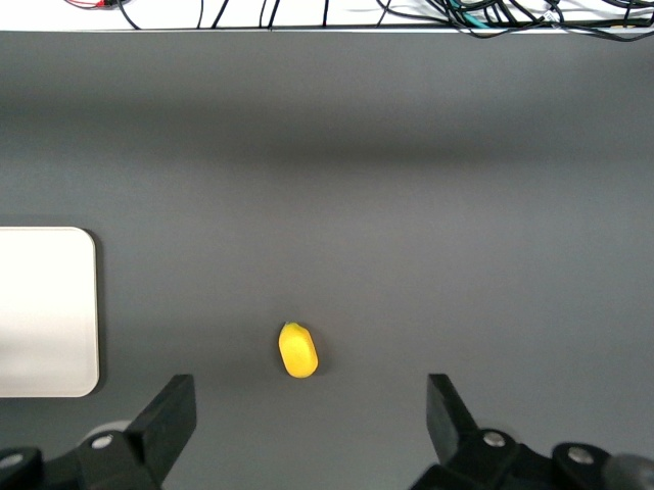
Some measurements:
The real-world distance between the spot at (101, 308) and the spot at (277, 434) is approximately 32 centimeters.
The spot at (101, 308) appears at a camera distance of 61 centimeters.
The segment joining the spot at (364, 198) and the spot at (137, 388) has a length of 45 centimeters.
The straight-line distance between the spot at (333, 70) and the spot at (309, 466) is 60 centimeters.
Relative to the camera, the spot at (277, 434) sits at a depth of 62 centimeters.
